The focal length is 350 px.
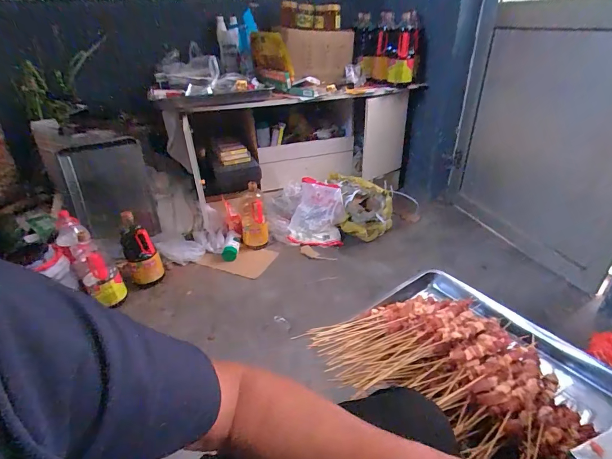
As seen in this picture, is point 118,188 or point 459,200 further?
point 459,200

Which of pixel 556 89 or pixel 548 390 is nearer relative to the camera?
pixel 548 390

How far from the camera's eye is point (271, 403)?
0.31 metres

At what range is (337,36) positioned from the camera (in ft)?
5.21

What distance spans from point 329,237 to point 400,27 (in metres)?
0.91

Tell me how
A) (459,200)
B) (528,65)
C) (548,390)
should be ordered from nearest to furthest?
(548,390), (528,65), (459,200)

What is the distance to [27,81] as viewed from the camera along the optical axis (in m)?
1.34

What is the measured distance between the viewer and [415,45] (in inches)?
58.59

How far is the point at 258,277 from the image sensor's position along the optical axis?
51.79 inches

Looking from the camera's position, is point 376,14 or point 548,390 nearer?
point 548,390

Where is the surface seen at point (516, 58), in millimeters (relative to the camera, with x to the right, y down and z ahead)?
(860, -698, 1435)

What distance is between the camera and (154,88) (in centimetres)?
136.1

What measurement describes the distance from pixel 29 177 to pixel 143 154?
0.46 meters

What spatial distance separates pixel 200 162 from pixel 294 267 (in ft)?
2.10

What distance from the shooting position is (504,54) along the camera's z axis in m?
1.43

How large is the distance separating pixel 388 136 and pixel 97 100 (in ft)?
4.09

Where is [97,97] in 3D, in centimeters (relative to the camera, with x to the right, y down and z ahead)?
(-80.2, -50.9, 135.0)

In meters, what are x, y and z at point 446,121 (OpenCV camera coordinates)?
(0.660, -0.508, 1.650)

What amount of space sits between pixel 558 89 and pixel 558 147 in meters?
0.21

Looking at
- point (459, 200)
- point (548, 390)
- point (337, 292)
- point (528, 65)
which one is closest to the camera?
point (548, 390)

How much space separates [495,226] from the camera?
151.6cm

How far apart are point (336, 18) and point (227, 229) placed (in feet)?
3.32

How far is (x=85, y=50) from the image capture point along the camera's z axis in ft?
4.33
